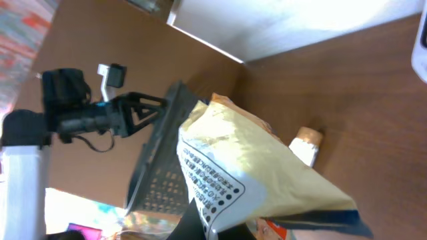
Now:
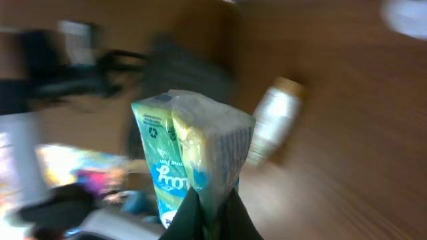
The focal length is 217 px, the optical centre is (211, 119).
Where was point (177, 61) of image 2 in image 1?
[191, 109]
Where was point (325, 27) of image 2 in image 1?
[340, 79]
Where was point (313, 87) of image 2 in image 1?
[334, 137]
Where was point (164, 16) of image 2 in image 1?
[180, 71]
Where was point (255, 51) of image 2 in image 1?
[267, 104]
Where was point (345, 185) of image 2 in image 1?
out of view
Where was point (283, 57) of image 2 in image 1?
[297, 108]
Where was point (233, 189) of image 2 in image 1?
on the gripper
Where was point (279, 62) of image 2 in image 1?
[294, 113]
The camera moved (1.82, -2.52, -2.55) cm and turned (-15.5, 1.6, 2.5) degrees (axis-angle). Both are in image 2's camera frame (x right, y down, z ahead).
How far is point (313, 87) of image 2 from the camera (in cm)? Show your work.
Match in image 1: (334, 137)
Lens distortion: small
With the camera's turn undone = (334, 137) rotated by (15.5, -1.6, -2.5) degrees = (328, 73)
Shift in x = 328 - 313 = 15 px
Pixels from centre = 328 - 211 = 117 px
Depth = (focal length × move right - pixels from centre × move ahead) / shift = (217 × 1.82 - 117 × (-2.55)) / 15 = (394.94 - (-298.35)) / 15 = 693.29 / 15 = 46.2 cm
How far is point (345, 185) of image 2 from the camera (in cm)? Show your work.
Match in image 1: out of view, so can't triangulate
Depth ≈ 35.4 cm
